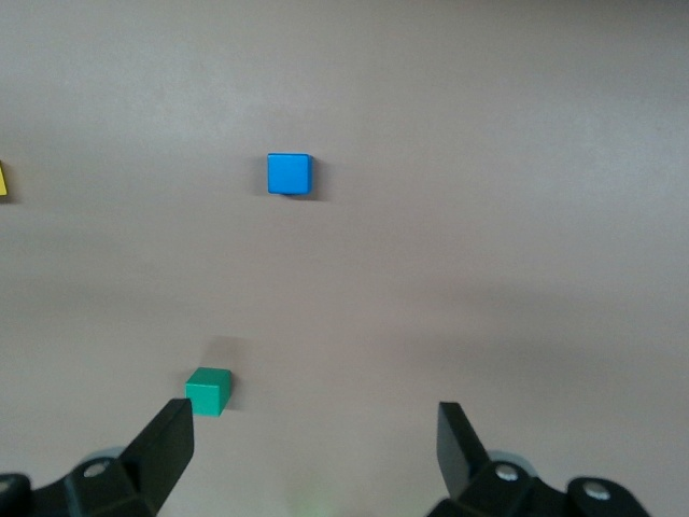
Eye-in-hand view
Query: Relative to the TCP, is the blue block seen at (287, 169) off to the right? True or false?
Result: False
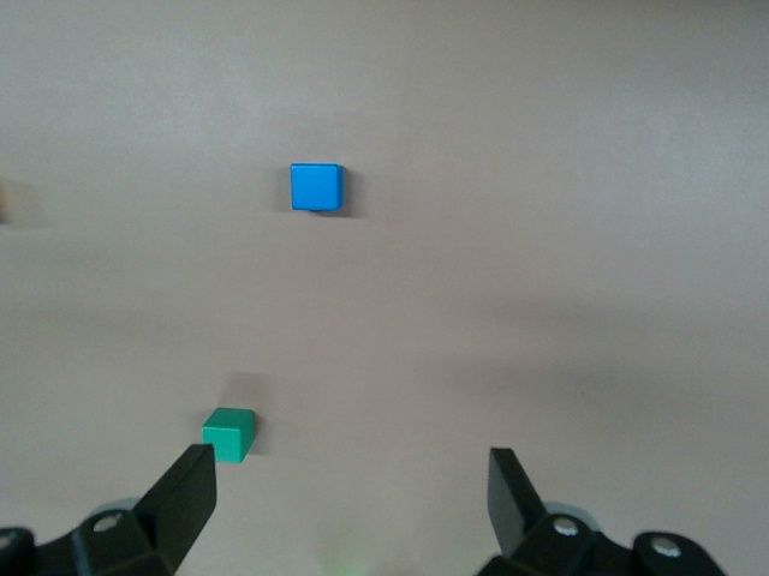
Query: Relative to the TCP, is the blue block seen at (316, 183) off to the right? True or false?
Result: False
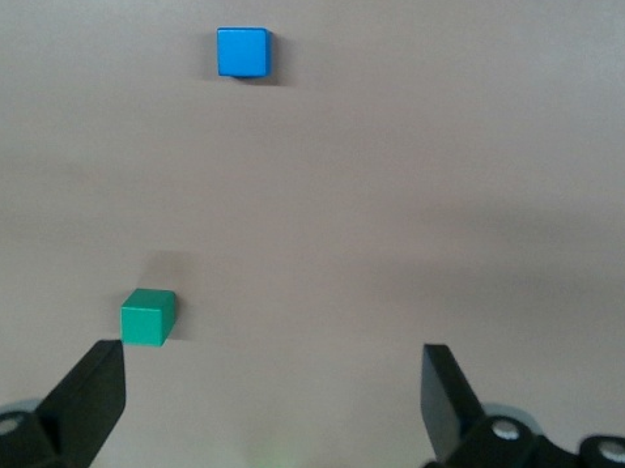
Query: Relative to the TCP, is the blue block seen at (243, 46) off to the right? True or false?
Result: False
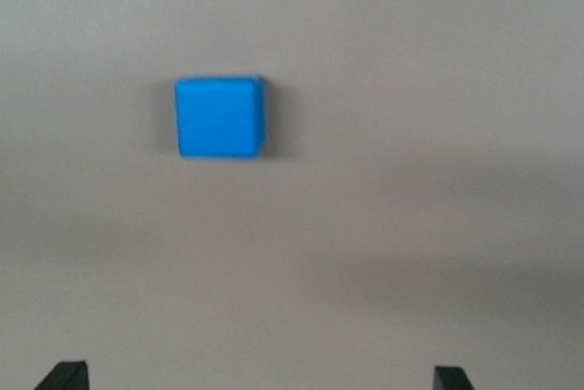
Query: Relative to the TCP, is the blue block seen at (219, 108) off to the right? True or false?
Result: False
